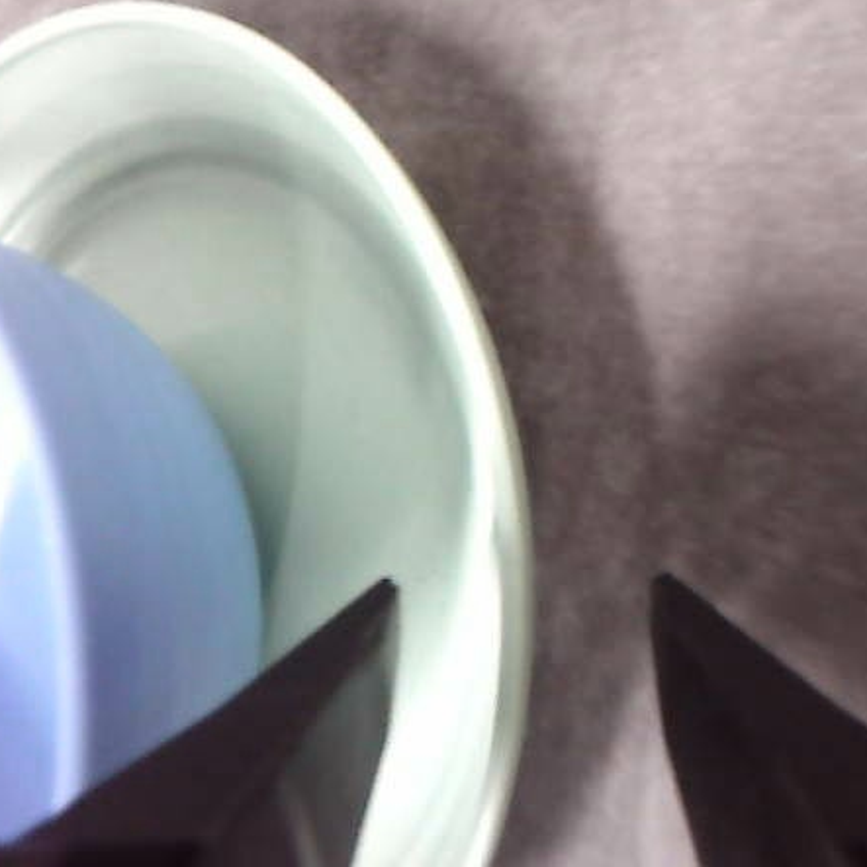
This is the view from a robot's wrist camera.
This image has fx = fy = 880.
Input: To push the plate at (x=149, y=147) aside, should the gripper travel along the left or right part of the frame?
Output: Left
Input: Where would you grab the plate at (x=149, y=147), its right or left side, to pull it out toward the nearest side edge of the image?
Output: Left
